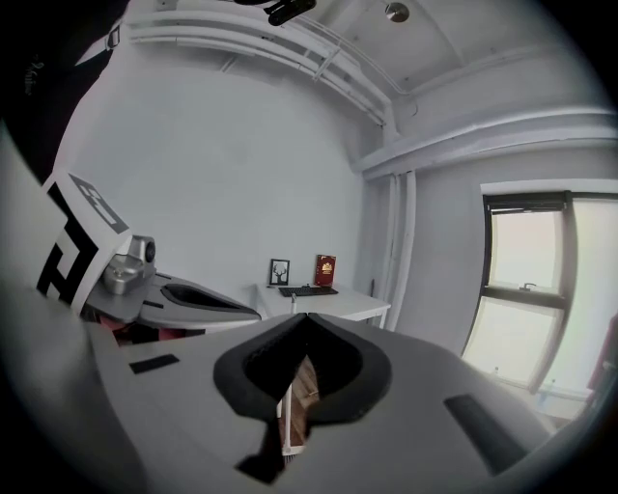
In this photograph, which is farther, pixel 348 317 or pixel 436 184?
pixel 436 184

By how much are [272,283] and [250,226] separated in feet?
1.543

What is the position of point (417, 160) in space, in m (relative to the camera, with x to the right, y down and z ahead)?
(0.971, -0.746, 1.019)

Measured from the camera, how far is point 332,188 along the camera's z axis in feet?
4.501

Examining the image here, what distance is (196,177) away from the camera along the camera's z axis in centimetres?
82.7

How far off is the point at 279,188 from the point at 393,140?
1134 mm

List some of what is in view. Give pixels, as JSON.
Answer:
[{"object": "handle", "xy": [288, 421]}]

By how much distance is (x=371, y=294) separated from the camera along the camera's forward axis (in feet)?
5.494

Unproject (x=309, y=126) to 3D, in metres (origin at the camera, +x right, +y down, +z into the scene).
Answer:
(0.008, -1.170, 1.226)

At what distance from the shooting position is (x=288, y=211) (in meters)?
1.169

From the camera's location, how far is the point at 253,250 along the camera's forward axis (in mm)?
1049

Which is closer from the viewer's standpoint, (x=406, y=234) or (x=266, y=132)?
(x=266, y=132)

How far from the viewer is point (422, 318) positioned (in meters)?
1.085

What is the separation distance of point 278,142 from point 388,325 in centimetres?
194.2

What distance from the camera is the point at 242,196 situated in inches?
39.20

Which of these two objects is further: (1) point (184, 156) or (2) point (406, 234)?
(2) point (406, 234)

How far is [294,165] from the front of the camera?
117.3cm

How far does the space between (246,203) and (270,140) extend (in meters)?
0.594
